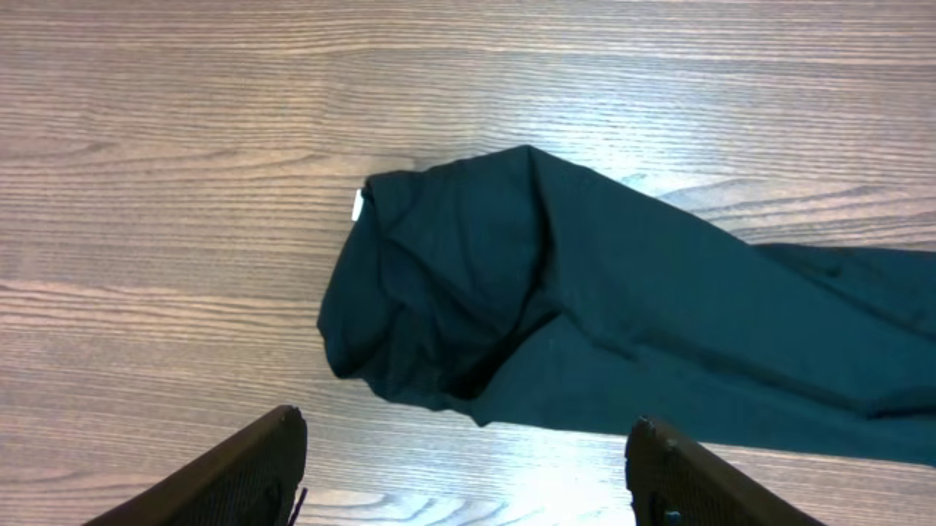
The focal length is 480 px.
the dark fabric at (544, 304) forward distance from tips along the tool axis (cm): 25
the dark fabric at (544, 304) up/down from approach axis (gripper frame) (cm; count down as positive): 12
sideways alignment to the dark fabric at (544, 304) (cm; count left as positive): -6
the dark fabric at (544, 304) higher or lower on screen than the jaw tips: higher
